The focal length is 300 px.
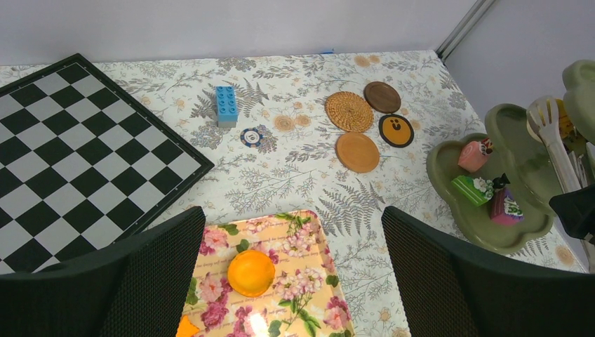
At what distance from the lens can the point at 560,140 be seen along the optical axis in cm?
42.7

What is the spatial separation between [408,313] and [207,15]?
1.874 feet

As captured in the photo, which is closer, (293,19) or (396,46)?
(293,19)

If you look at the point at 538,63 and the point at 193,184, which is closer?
the point at 193,184

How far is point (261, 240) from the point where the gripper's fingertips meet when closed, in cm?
32.7

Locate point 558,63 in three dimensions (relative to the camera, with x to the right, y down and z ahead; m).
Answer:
(0.555, -0.231, 0.637)

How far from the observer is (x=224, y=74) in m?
0.602

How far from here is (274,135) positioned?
562mm

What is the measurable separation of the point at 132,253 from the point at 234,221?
1.224 feet

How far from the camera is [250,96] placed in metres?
0.591

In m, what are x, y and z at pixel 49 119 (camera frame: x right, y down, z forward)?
(-0.375, -0.079, 0.449)

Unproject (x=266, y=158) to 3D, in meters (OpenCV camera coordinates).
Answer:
(-0.058, -0.024, 0.534)

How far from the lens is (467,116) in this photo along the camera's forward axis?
733mm

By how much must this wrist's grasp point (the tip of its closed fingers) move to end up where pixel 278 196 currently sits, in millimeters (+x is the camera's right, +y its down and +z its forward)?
(-32, 23, 356)

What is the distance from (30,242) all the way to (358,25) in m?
0.695

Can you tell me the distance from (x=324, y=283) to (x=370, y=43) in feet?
1.902

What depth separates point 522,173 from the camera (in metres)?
0.466

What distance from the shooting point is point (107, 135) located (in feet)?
1.508

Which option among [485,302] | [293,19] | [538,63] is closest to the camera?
[485,302]

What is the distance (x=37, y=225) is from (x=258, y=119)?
36.0cm

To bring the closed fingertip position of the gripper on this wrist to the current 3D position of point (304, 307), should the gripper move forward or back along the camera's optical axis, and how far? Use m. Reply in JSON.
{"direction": "forward", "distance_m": 0.281}

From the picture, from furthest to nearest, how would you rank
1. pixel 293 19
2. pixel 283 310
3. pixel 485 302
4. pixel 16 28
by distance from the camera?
pixel 293 19, pixel 16 28, pixel 283 310, pixel 485 302

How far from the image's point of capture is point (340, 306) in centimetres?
43.9

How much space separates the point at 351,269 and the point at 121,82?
510 mm

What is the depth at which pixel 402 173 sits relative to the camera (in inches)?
23.51

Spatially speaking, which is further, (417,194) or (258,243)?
(417,194)

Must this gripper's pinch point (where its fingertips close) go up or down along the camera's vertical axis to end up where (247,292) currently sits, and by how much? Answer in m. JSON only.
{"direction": "down", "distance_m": 0.141}
